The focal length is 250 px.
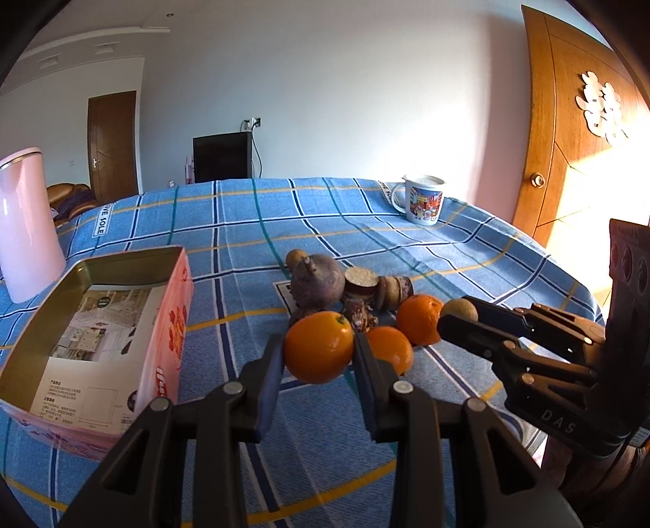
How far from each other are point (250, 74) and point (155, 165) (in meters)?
2.224

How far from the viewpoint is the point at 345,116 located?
1.166 meters

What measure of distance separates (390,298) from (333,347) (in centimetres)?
12.7

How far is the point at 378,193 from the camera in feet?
1.768

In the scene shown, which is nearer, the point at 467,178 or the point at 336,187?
the point at 336,187

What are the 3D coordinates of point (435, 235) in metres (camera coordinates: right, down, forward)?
(0.228, -0.083, 0.439)

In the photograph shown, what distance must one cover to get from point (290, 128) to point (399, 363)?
5.302 ft

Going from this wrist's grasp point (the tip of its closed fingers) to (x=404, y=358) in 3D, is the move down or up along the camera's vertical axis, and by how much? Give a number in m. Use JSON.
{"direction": "down", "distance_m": 0.019}

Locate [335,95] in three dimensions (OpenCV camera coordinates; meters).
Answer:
(0.099, -1.039, 1.131)

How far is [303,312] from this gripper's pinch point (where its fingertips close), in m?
0.060

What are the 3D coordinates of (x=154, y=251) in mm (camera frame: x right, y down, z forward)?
(-167, -27, 213)

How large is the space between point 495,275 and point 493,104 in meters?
1.003

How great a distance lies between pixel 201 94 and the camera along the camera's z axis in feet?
5.518

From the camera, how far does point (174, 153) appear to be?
7.462 feet

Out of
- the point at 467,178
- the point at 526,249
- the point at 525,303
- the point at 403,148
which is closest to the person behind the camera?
the point at 525,303

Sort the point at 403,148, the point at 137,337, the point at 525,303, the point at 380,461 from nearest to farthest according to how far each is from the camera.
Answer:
the point at 380,461
the point at 137,337
the point at 525,303
the point at 403,148

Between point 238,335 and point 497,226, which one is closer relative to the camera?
point 238,335

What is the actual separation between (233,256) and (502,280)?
0.392 m

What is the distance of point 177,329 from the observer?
16.4 cm

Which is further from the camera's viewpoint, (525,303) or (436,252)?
(436,252)

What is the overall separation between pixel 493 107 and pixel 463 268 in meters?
1.018

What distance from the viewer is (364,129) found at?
3.759ft

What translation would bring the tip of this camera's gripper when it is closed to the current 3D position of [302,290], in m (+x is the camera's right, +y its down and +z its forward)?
(-0.013, -0.025, 0.078)

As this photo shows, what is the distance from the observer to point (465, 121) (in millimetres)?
833

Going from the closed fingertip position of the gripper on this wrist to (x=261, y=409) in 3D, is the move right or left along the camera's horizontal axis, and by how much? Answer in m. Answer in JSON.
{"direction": "left", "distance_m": 0.018}

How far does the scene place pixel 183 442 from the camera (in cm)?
6.1

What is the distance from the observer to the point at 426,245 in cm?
37.8
